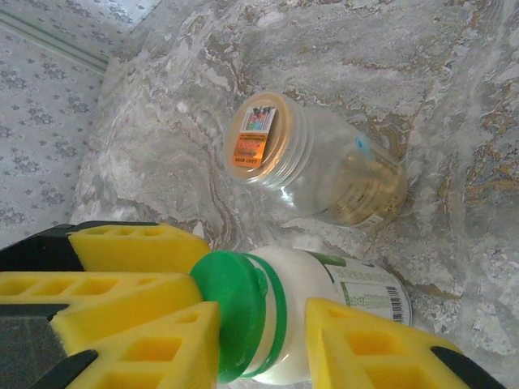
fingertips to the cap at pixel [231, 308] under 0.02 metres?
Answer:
Yes
